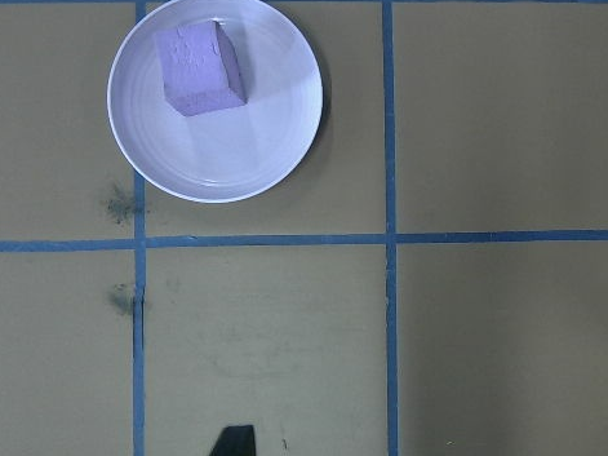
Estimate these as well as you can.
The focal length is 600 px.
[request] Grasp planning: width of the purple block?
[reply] 6.8 cm
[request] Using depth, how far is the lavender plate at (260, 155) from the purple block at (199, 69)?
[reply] 9.8 cm
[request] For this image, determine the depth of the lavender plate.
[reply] 57.6 cm
